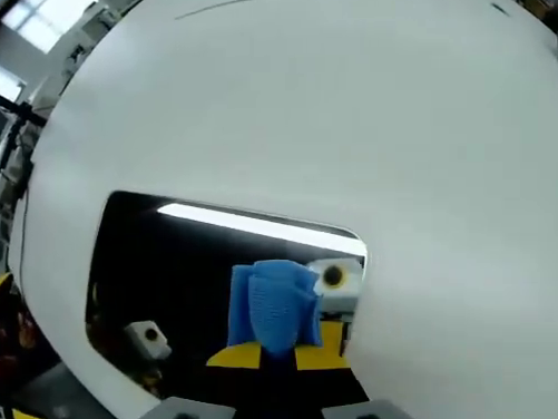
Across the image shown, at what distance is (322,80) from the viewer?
0.560 ft

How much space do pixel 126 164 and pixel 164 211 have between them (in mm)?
90

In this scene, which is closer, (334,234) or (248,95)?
(334,234)

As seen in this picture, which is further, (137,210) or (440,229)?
(137,210)

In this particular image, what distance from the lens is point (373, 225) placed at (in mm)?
133

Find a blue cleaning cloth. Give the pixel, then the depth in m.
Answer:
(273, 305), 0.097 m

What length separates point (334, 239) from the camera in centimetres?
13.0

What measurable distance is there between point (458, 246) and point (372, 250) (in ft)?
0.199

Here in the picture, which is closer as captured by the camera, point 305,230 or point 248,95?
point 305,230

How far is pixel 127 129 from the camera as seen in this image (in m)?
0.215

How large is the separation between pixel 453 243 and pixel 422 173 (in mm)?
50

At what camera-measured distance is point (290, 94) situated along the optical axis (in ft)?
0.567

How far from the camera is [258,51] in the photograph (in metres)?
0.199

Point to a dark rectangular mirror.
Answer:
(175, 266)

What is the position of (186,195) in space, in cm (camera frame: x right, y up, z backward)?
(-6.9, 1.2, -16.8)

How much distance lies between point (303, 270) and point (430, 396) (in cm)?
12.6

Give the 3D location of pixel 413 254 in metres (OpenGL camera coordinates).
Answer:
(0.081, -0.025, -0.122)

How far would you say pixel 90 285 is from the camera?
0.166m

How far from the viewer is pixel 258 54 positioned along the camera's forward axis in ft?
0.650
